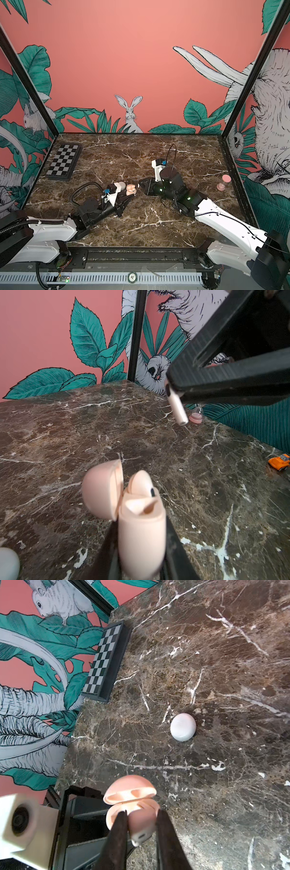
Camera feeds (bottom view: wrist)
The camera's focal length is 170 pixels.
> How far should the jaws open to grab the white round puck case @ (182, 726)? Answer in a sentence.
To fit around the white round puck case @ (182, 726), the fingers should spread 0.050 m.
